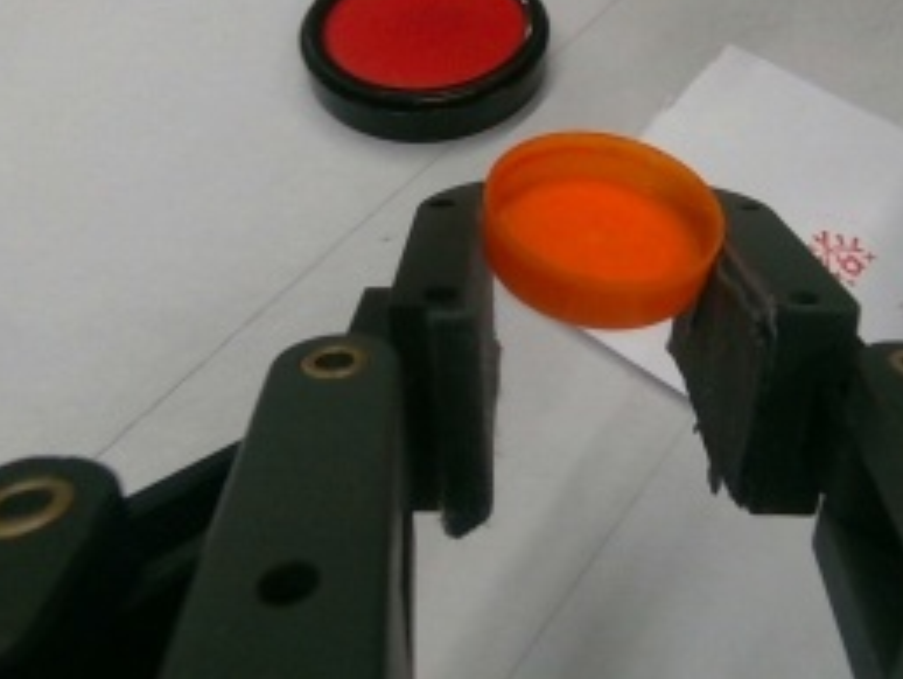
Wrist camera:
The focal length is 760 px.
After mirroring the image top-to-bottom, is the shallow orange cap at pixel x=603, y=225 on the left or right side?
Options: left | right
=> right
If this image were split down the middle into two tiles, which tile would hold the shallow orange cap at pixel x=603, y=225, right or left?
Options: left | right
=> right
